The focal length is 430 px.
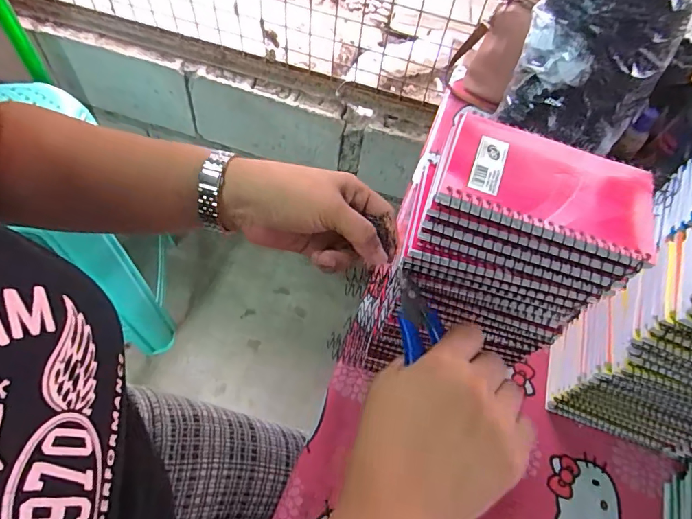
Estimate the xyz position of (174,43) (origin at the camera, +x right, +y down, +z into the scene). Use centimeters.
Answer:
(-41.6, -52.2, 105.1)

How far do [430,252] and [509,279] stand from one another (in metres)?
0.058

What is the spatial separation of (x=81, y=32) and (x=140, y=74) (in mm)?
176

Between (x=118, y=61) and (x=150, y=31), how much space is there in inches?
4.25

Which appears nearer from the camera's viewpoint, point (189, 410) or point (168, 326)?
point (189, 410)

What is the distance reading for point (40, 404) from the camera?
0.698 ft

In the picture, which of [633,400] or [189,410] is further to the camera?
[189,410]

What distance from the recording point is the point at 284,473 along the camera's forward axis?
0.504m

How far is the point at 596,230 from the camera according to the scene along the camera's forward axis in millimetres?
261

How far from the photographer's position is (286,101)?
1038mm

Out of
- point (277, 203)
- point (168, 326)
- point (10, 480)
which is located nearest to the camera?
point (10, 480)

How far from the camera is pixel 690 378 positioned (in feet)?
1.169

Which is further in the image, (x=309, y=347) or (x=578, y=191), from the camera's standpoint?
(x=309, y=347)

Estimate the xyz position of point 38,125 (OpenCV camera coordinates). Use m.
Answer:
(-0.227, -0.099, 0.320)

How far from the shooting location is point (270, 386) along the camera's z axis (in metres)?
1.190

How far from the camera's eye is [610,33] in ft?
1.650

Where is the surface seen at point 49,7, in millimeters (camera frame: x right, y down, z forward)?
(-725, -614, 1062)

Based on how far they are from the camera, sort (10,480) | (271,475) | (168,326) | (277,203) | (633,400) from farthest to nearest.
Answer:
(168,326), (271,475), (633,400), (277,203), (10,480)

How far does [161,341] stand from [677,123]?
1213 millimetres

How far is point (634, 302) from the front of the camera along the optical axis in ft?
1.378

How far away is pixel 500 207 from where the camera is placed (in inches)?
10.46

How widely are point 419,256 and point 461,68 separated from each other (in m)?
0.630

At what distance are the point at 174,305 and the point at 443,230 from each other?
1112 mm
